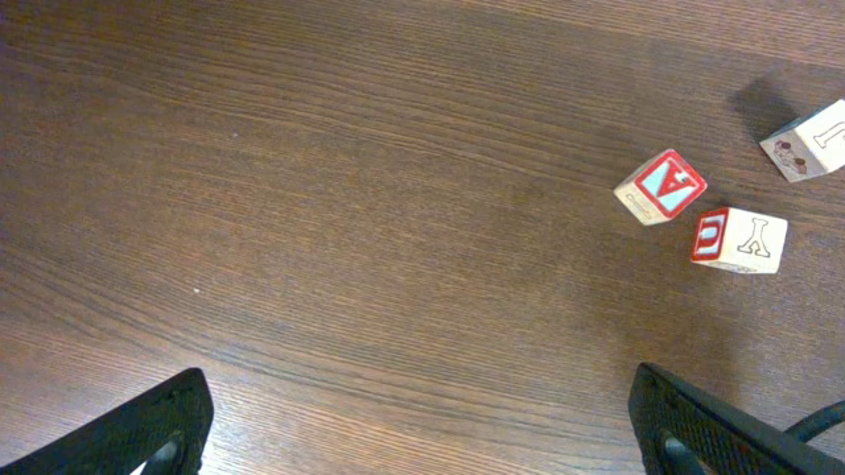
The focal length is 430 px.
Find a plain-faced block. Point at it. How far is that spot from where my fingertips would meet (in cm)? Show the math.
Where the fingertips would meet: at (419, 390), depth ~ 9.5 cm
Plain-faced block: at (741, 236), depth ~ 23.1 cm
Forward = object depth - fingertip depth = 23.1 - 9.5 = 13.6 cm
Right of the fingertips ~ 17.4 cm
Down from the fingertips ~ -3.5 cm
Distance = sqrt(forward**2 + right**2 + down**2) = sqrt(13.6**2 + 17.4**2 + (-3.5)**2) = 22.4 cm
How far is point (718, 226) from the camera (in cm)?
24.0
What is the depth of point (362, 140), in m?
0.28
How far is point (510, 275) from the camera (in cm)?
27.0
